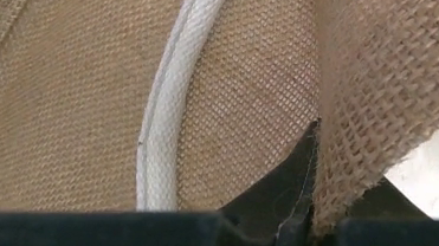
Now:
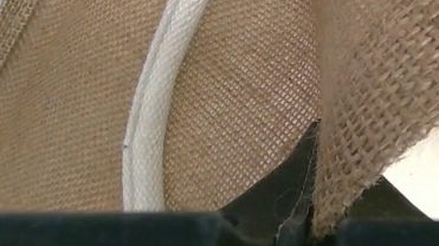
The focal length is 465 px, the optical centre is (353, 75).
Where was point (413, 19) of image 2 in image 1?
moved
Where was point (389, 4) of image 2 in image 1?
moved
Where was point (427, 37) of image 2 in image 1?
moved
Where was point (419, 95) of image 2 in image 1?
moved
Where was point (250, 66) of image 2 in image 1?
moved
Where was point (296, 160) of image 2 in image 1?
on the gripper
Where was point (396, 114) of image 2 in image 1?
moved
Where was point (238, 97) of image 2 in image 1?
moved
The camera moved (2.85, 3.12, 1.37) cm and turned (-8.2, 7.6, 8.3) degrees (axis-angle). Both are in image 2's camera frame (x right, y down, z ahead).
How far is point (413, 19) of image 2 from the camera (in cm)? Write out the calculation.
In image 1: it moved, so can't triangulate
Depth by eye ≈ 8.7 cm
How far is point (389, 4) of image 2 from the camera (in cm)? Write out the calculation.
In image 1: it moved, so can't triangulate
Depth by eye ≈ 9.4 cm
